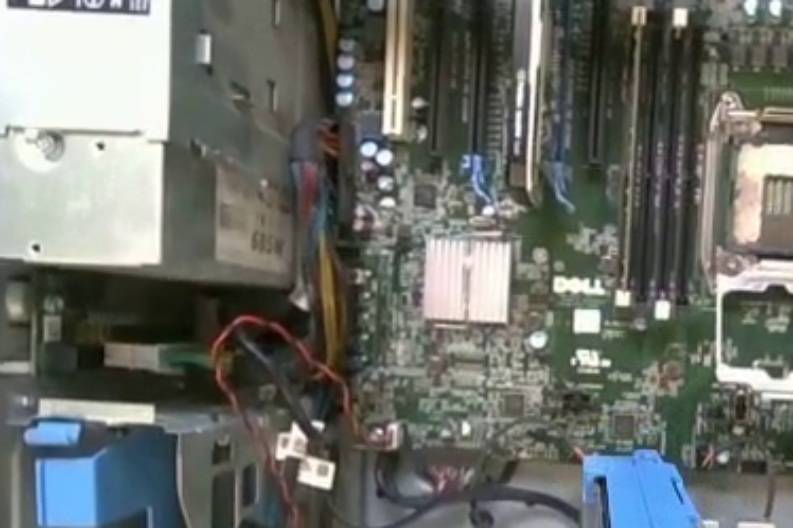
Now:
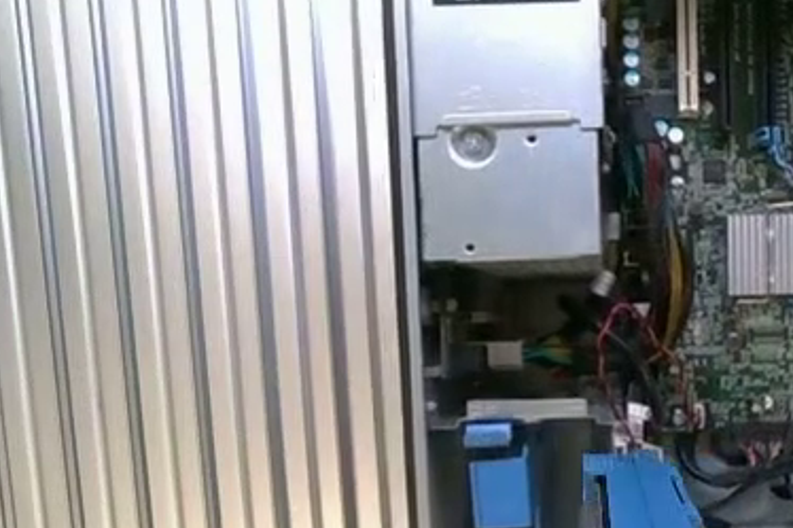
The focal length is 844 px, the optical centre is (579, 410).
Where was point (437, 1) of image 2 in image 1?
[11, 4]
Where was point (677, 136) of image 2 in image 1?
[385, 158]
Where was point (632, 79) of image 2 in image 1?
[345, 99]
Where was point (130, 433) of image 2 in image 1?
out of view
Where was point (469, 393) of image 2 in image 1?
[67, 392]
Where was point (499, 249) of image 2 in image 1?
[65, 251]
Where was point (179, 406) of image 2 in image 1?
out of view
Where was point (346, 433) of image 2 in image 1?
hidden
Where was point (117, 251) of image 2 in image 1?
out of view
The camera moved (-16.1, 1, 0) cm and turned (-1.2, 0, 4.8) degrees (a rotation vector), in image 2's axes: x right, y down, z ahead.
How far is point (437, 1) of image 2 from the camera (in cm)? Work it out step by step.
Same point in image 1: (11, 4)
Lens distortion: too large to triangulate
Depth by eye ≈ 28.7 cm
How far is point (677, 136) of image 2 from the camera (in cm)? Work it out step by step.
Same point in image 1: (385, 158)
Lens distortion: small
Without the rotation = (385, 158) rotated by (1.2, 0, -4.8) degrees = (362, 156)
Shift in x = 362 - 677 = -315 px
Pixels from centre = 362 - 579 = -217 px
Depth = (focal length × move right - pixels from centre × move ahead) / shift = (844 × (-16.1) - (-217) × 0) / (-315) = (-13588.4 - 0) / (-315) = -13588.4 / (-315) = 43.1 cm
